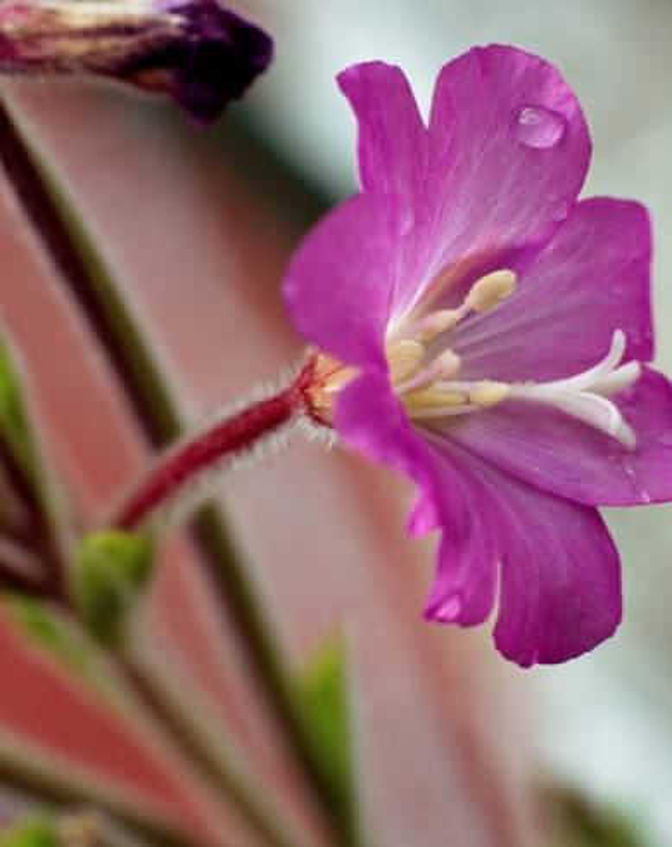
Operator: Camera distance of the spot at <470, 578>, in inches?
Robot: 3.7 in.
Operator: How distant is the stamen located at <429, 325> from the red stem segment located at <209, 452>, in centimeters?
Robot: 1.2 cm.
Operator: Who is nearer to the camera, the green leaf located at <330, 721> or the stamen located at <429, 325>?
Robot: The stamen.
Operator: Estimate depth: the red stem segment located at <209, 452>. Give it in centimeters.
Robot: 10.7 cm.
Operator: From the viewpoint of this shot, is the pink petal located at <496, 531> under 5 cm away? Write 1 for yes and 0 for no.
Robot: 0
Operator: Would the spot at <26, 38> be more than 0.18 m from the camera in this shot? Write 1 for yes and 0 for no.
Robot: 0
